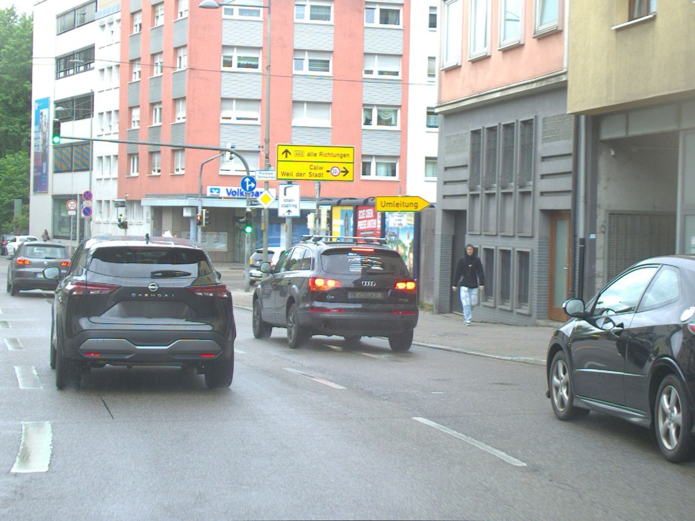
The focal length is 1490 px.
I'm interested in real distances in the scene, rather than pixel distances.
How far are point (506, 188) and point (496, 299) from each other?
101 inches

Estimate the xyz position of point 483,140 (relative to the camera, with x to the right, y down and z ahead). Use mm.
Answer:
(3221, -2816, 35198)

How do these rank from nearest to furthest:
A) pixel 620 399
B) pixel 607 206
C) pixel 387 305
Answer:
pixel 620 399 < pixel 387 305 < pixel 607 206

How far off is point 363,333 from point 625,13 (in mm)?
7444

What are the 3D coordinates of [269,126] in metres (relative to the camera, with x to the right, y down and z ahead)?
(-4.15, -7.15, 79.82)

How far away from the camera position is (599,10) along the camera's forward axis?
26.7 meters

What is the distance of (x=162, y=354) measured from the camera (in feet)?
47.3

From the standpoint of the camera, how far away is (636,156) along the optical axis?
27.7 metres

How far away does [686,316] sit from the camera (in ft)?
33.9

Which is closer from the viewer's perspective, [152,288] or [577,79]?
[152,288]

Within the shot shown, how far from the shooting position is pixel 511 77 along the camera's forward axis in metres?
32.8

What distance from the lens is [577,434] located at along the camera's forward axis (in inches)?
478

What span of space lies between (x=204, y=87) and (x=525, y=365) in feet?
196

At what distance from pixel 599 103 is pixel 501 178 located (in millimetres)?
7403

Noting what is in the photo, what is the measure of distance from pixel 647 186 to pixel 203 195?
5304 cm

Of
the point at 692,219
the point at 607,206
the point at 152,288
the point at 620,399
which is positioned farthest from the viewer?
the point at 607,206

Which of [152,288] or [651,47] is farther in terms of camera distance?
[651,47]

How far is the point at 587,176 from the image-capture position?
28237mm

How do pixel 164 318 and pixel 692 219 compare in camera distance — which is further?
pixel 692 219

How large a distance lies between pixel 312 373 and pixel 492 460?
758cm

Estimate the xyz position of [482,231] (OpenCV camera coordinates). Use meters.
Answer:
(3.19, -0.68, 35.24)

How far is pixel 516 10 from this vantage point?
32396mm

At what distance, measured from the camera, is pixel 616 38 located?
84.6ft
